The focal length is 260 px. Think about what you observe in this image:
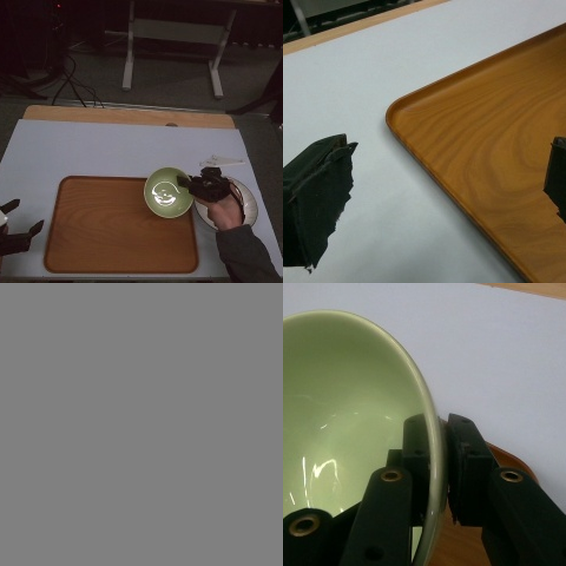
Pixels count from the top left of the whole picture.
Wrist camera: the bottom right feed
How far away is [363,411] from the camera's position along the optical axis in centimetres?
16.7

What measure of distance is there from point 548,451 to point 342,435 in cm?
16.5

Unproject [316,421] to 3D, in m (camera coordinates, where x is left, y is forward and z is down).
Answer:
(0.074, 0.170, -0.002)

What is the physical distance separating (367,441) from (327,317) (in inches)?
3.10

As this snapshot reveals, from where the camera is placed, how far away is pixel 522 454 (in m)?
0.217

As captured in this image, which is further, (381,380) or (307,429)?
(307,429)

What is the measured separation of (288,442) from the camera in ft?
0.547

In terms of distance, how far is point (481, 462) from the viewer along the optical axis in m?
0.076

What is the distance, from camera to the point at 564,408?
0.236 m

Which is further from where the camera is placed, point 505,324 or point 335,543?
point 505,324

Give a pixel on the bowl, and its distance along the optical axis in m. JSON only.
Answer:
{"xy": [297, 429], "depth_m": 0.168}

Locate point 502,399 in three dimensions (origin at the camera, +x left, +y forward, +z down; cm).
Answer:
(-7.6, 25.2, -2.5)

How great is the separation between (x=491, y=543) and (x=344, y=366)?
0.122 metres

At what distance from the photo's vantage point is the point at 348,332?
0.398 feet

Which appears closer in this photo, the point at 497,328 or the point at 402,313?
the point at 497,328

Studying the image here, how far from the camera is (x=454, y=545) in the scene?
7.20 inches

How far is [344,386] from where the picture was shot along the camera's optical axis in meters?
0.162

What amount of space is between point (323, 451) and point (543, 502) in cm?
14.6
